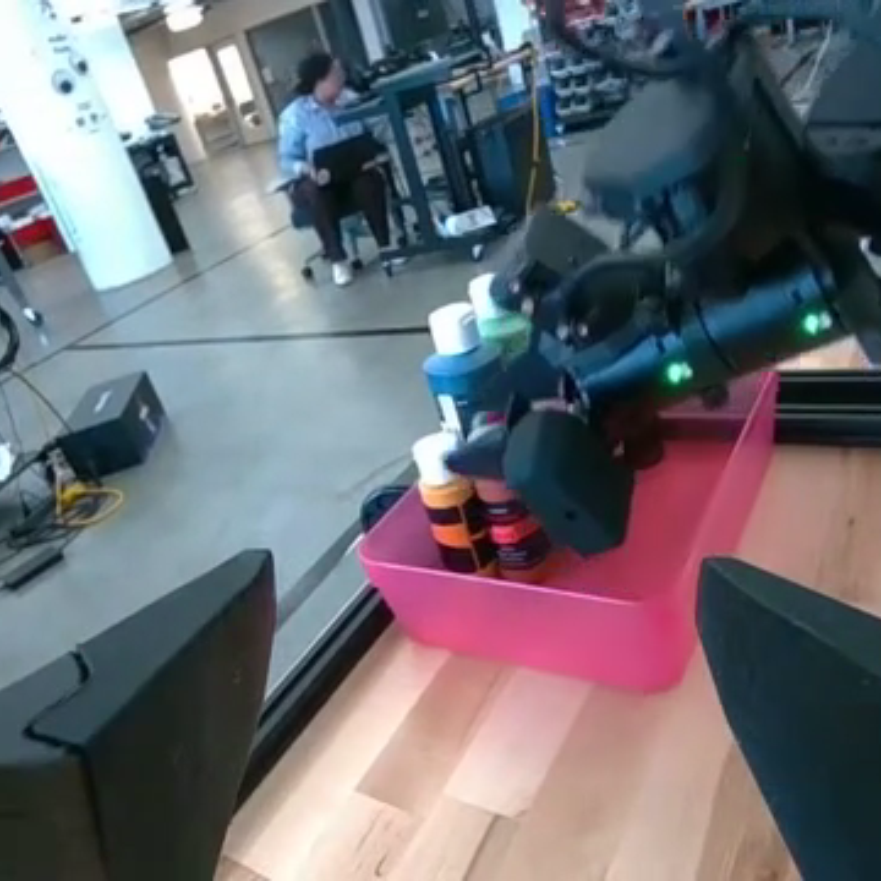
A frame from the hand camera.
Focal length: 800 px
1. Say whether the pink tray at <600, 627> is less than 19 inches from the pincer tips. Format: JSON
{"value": true}
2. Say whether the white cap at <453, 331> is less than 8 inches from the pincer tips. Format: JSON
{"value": false}
